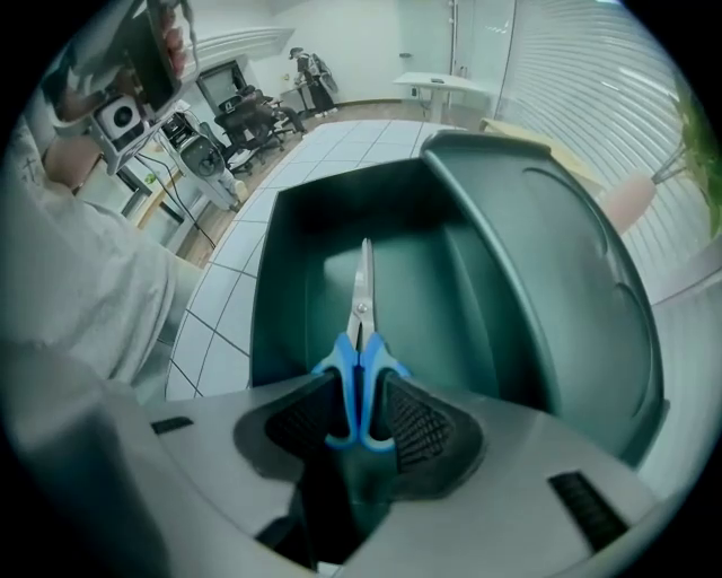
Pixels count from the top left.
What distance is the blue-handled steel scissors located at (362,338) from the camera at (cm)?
11.3

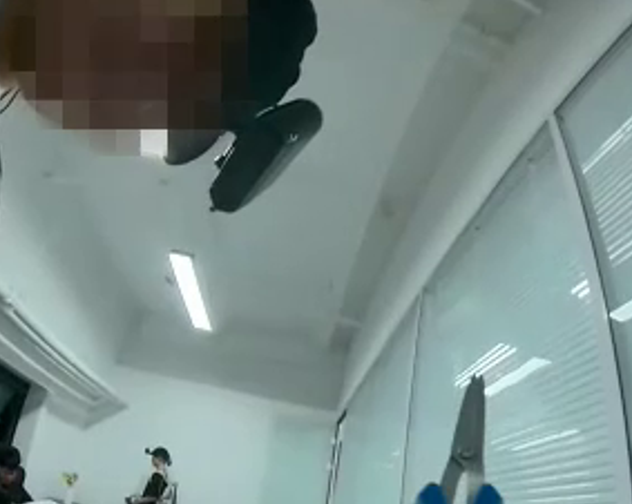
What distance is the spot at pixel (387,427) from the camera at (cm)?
173.1

